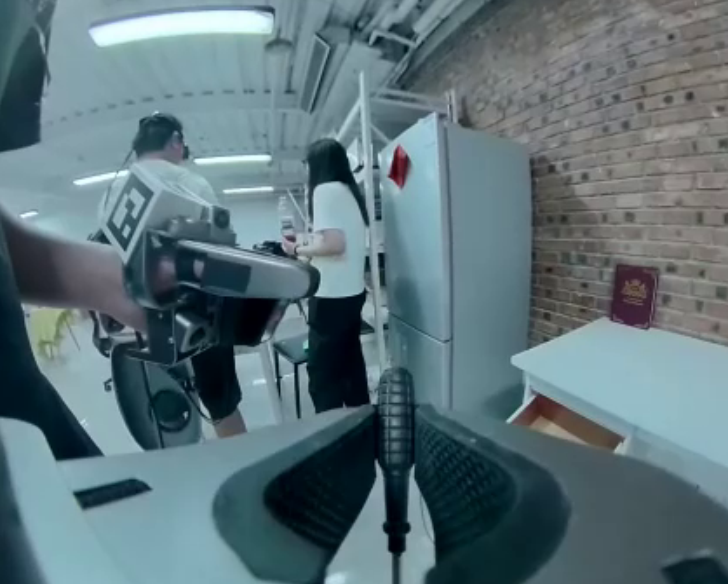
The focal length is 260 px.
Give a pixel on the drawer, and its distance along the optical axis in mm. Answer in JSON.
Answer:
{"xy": [577, 422], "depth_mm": 534}

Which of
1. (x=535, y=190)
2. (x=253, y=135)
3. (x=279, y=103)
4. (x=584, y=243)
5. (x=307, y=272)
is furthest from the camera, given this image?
(x=253, y=135)

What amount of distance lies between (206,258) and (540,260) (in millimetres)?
1308

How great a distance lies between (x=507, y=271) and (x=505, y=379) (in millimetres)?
541

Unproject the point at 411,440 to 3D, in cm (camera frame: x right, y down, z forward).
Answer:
(1.9, 6.4, 10.4)

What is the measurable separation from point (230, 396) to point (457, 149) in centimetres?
129.6

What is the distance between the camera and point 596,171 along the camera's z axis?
73.3 centimetres

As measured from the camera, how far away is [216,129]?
9.707 ft

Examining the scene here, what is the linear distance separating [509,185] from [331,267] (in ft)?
2.65

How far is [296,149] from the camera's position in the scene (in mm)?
3820

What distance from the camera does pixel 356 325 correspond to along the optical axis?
1154 mm

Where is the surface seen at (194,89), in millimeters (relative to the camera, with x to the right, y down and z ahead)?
(-1784, -1977, 2031)

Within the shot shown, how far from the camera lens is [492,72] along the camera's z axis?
1067mm

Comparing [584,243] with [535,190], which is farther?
[535,190]

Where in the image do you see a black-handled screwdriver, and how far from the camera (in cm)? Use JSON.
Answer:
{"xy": [392, 455], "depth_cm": 10.3}

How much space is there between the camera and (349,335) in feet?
3.77

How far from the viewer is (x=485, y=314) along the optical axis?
100.6 cm

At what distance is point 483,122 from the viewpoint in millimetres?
1221

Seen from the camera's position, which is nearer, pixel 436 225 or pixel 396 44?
pixel 436 225
